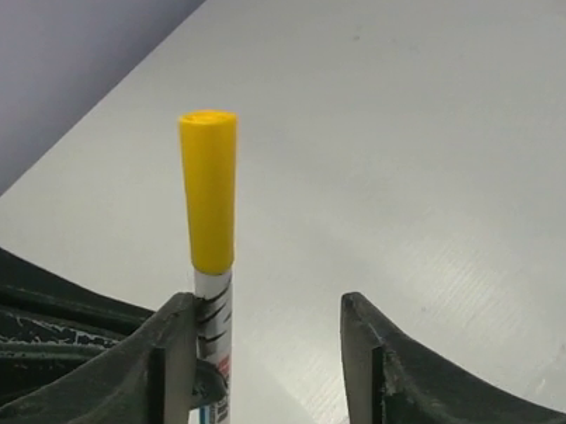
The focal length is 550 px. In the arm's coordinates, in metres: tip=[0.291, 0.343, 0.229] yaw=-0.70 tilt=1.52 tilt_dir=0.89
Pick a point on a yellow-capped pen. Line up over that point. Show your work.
Yellow-capped pen: at (205, 129)
Going straight down, the gripper lands at: (269, 304)
Gap right in the image: about 0.010 m, after correcting for the viewing angle (in raw pixels, the point is left of the landing spot)
Gap up in the image: about 0.012 m
Image right, in the arm's axes = (cos(yaw), sin(yaw)) = (cos(-0.70), sin(-0.70)) = (0.765, -0.644)
Image up, in the arm's axes = (-sin(yaw), cos(yaw)) = (0.644, 0.765)
Move = gap right * image right + gap up * image up = 0.010 * (0.765, -0.644) + 0.012 * (0.644, 0.765) = (0.015, 0.003) m
New position = tip + move = (0.291, 0.343) + (0.015, 0.003) = (0.306, 0.346) m
Length of the move = sqrt(0.015^2 + 0.003^2) = 0.015 m
Lined up before the move (within 0.02 m)? 0.015 < 0.02, so yes
